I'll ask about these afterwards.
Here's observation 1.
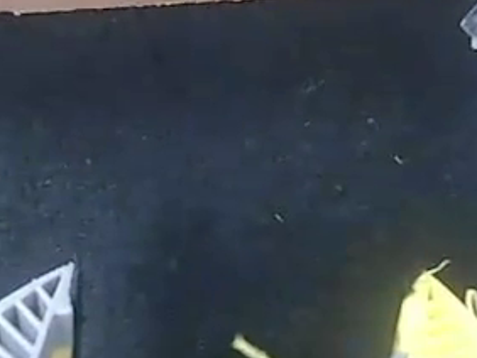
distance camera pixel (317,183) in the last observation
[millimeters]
162

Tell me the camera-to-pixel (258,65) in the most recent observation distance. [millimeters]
168

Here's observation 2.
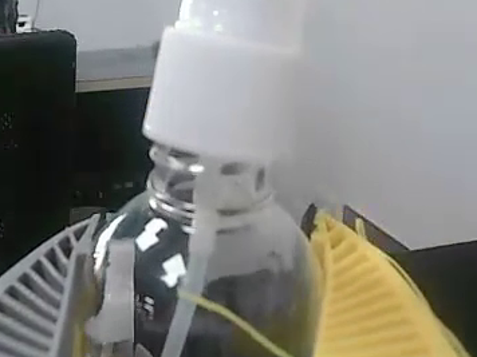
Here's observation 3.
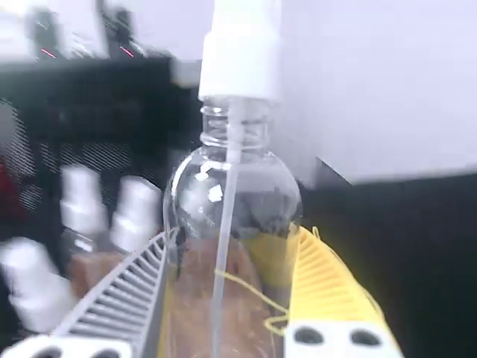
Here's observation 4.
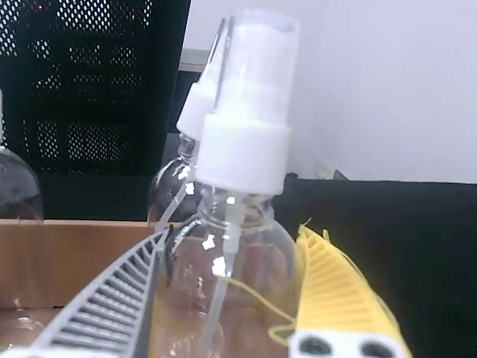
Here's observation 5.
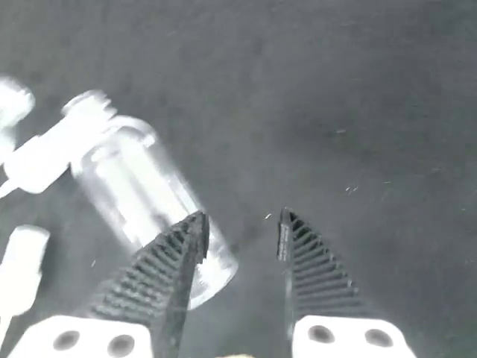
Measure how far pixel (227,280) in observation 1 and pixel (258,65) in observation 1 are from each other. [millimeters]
48

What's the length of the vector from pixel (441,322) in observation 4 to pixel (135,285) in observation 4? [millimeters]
225

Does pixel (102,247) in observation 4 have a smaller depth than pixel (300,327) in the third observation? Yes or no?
no

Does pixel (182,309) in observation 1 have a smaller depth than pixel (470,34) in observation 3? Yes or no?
yes

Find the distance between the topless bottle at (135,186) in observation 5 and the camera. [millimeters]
164

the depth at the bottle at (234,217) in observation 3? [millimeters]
92

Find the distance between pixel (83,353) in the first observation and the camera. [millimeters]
152

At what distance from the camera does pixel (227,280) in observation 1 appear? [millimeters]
156

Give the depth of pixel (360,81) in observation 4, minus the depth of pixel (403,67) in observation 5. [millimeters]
1090

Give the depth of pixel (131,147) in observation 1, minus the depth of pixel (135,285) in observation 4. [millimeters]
67

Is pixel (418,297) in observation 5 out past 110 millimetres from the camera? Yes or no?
yes

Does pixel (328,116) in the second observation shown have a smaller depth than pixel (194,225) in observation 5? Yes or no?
no

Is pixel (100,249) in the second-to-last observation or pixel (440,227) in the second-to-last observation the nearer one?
pixel (100,249) in the second-to-last observation

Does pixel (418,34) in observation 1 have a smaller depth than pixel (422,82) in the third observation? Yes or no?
yes

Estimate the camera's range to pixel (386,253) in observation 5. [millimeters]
190

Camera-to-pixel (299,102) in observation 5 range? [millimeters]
181

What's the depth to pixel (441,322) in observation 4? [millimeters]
242

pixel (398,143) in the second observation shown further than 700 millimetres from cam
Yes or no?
yes

